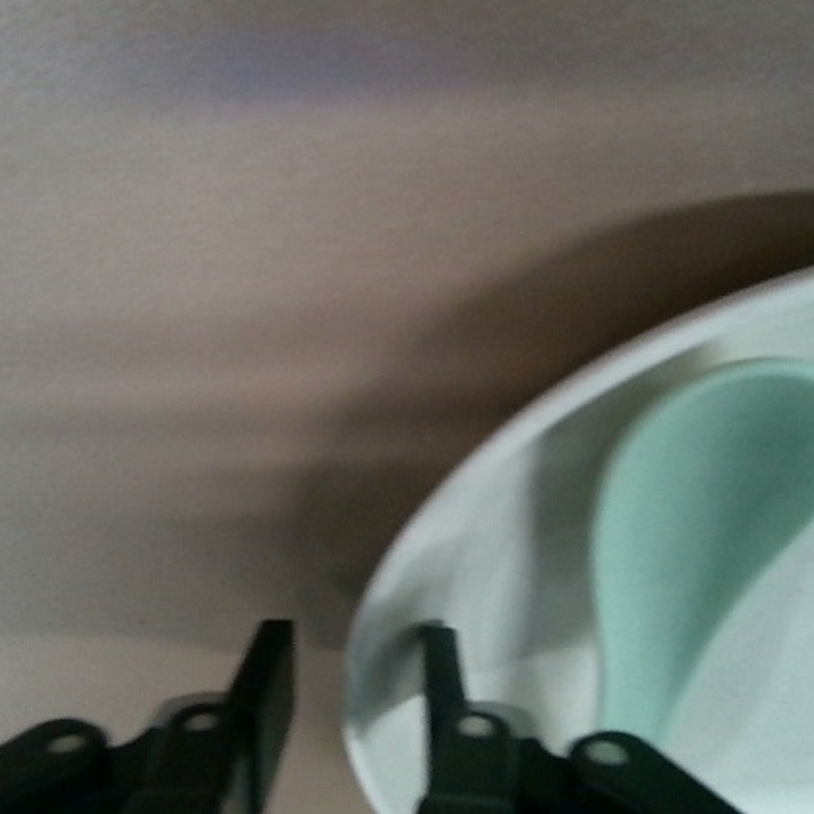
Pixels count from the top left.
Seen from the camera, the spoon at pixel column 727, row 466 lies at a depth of 12 cm.
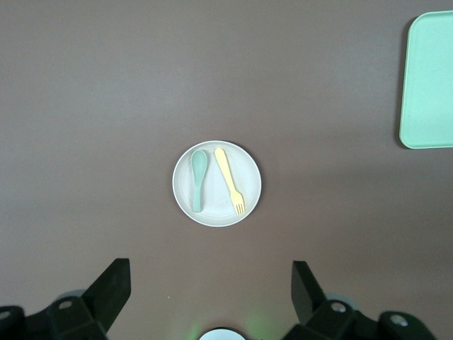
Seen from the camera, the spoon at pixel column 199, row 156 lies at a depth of 61 cm.
